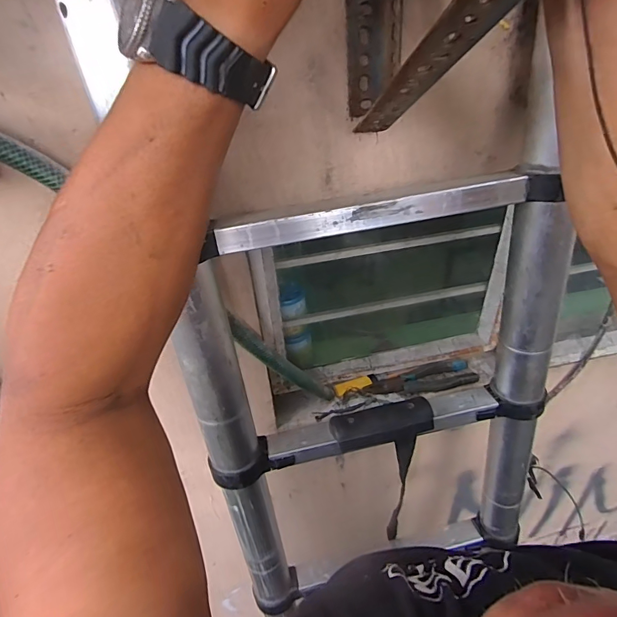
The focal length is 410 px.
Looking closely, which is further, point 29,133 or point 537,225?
point 537,225

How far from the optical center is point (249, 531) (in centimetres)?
55.1

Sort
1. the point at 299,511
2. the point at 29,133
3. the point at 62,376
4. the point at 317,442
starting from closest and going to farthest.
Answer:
the point at 62,376 < the point at 29,133 < the point at 317,442 < the point at 299,511

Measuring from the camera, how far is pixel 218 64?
186mm

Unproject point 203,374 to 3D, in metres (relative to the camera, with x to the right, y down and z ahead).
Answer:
(-0.110, 0.069, 0.429)

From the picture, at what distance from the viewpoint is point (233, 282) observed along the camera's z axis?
500mm

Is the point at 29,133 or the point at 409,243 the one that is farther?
the point at 409,243

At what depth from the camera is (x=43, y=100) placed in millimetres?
355

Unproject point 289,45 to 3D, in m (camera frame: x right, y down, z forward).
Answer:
(-0.017, -0.236, 0.365)

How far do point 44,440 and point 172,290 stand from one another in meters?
0.10

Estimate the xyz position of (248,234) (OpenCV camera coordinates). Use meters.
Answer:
(-0.056, -0.069, 0.380)

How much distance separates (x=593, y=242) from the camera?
288 mm

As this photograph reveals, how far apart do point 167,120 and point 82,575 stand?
0.21 m

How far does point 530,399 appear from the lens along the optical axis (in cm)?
54.0

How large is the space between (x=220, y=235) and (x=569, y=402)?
2.807 feet

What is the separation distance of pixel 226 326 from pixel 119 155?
25.5cm

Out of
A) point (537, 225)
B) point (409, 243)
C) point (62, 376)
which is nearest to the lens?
point (62, 376)

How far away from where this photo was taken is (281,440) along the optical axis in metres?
0.54

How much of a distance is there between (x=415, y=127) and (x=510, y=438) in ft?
1.47

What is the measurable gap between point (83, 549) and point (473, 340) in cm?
73.2

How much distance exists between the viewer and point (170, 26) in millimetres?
174

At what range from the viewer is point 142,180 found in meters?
0.20

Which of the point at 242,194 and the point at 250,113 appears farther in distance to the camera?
the point at 242,194
